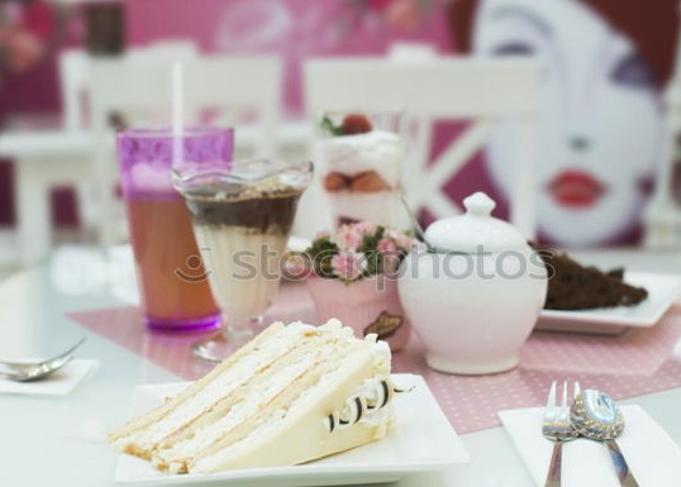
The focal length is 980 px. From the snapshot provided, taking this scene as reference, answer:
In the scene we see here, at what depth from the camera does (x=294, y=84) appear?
4011 millimetres

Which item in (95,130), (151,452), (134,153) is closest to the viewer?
(151,452)

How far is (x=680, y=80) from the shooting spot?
3.40 metres

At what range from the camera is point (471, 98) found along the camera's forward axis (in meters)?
1.95

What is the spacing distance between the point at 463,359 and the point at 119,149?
48 cm

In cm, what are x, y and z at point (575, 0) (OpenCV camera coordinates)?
(93, -96, 389)

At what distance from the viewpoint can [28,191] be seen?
111 inches

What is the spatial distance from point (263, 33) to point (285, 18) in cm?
11

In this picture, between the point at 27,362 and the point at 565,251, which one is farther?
the point at 565,251

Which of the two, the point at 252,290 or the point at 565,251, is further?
the point at 565,251

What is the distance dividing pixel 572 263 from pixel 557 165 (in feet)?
9.66

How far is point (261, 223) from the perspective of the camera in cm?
102

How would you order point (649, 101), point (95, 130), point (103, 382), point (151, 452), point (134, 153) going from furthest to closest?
point (649, 101) > point (95, 130) > point (134, 153) > point (103, 382) > point (151, 452)

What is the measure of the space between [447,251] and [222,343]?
11.0 inches

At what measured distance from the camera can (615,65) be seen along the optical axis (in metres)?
3.88

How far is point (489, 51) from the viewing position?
157 inches

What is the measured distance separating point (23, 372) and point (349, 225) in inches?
14.5

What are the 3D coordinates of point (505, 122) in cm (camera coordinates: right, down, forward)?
(67, -49, 395)

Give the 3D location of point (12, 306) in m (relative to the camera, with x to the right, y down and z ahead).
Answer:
(-0.43, 0.08, 1.29)

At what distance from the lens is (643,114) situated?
3.88m

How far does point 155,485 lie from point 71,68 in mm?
3281

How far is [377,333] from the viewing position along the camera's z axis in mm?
1026

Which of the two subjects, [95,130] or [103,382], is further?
[95,130]
